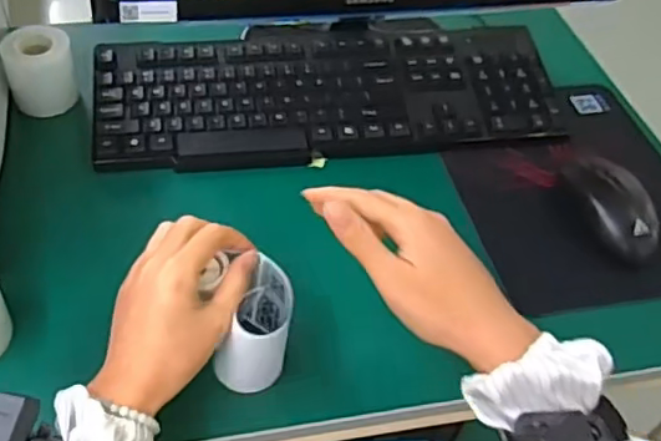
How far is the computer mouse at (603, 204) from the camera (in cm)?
61.1
